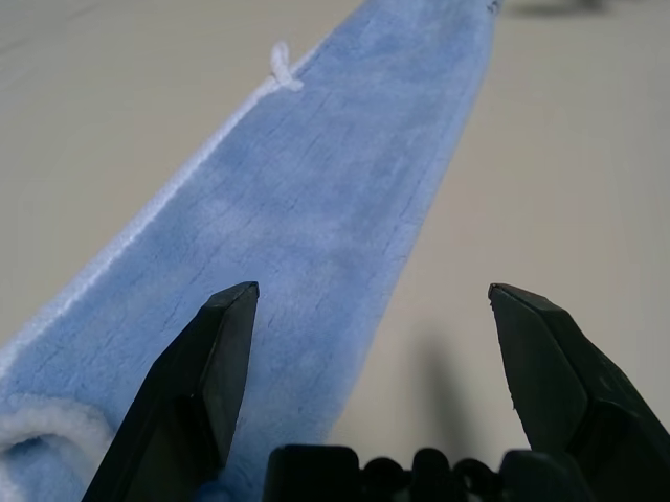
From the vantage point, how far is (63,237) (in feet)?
0.65

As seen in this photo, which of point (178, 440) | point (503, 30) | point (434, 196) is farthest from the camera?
point (503, 30)

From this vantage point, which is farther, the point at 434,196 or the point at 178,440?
the point at 434,196

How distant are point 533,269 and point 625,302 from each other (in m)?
0.04

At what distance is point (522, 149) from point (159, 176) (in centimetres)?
21.1

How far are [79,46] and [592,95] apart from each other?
37.9 cm

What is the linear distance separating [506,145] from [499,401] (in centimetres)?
15.7

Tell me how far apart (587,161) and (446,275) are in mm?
126

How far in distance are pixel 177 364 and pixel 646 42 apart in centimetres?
42.0

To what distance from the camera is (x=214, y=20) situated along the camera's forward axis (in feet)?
1.12

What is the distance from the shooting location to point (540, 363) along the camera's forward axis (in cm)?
9.1

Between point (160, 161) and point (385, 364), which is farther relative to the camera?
point (160, 161)

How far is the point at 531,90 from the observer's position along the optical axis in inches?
11.26

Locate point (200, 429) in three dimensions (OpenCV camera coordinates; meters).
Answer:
(-0.026, 0.034, 0.080)

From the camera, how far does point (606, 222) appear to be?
21.2 centimetres

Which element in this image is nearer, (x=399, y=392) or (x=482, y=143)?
(x=399, y=392)

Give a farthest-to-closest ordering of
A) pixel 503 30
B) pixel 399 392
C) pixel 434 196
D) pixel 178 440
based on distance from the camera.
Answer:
1. pixel 503 30
2. pixel 434 196
3. pixel 399 392
4. pixel 178 440

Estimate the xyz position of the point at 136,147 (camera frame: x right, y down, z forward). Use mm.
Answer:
(-116, -63, 242)

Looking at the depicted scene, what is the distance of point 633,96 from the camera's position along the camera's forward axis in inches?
11.11

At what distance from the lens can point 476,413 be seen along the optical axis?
0.15 m

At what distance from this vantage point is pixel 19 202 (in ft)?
0.71

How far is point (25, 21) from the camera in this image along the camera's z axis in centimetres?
34.2

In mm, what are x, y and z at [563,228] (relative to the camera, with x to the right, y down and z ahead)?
(116, -13, 210)
